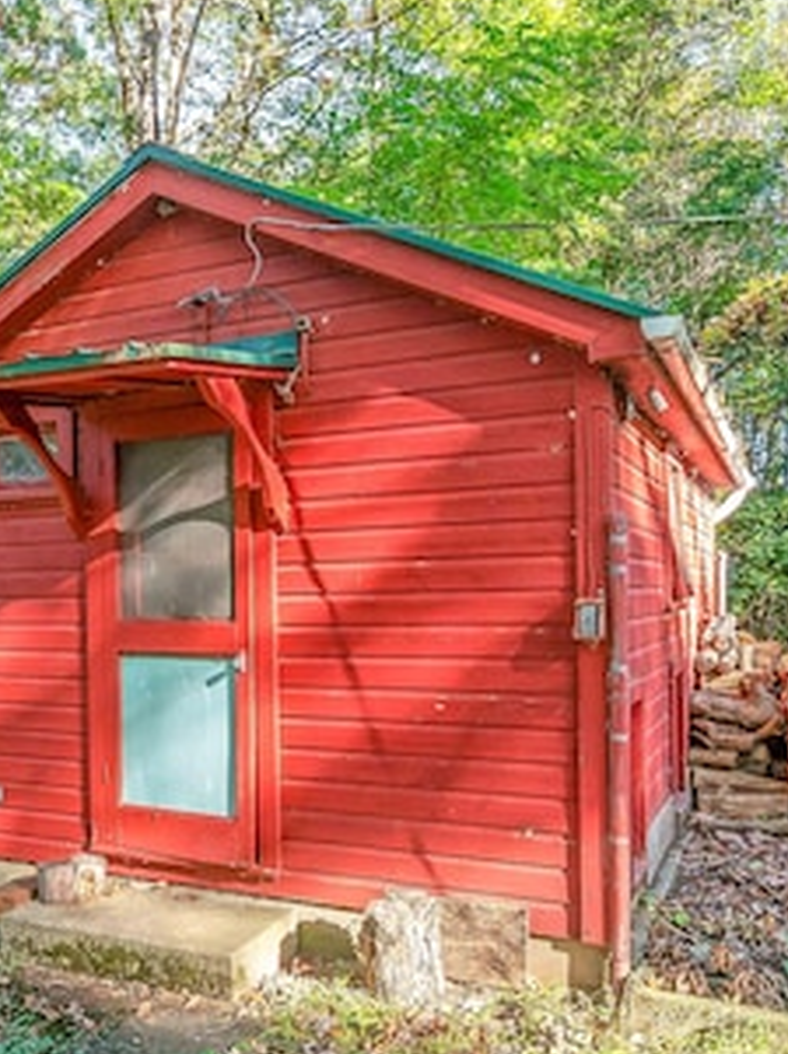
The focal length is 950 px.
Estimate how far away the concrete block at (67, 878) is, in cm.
500.0
